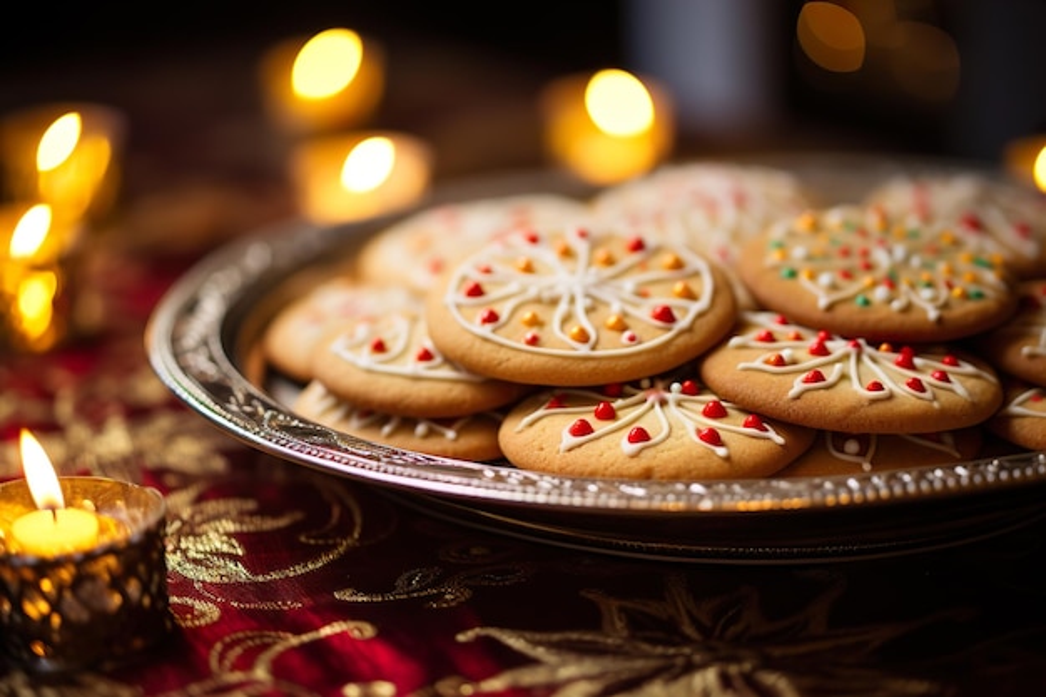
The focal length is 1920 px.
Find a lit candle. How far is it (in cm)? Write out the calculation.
Location: (360, 176)
Edge pixels: (294, 184), (430, 166)
Span in pixels = √((430 - 294)² + (184 - 166)²) = 137 px
Physical span ≈ 5.3 cm
Distance = focal length · physical span / span in pixels = 1920 · 5.3 / 137 = 74.3 cm
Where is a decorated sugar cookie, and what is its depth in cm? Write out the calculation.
Location: (647, 432)
Edge pixels: (503, 428), (811, 438)
Span in pixels = √((811 - 503)² + (438 - 428)²) = 308 px
Physical span ≈ 7.2 cm
Distance = focal length · physical span / span in pixels = 1920 · 7.2 / 308 = 44.9 cm
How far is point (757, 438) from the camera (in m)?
0.44
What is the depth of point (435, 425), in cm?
47.1
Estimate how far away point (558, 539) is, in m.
0.45
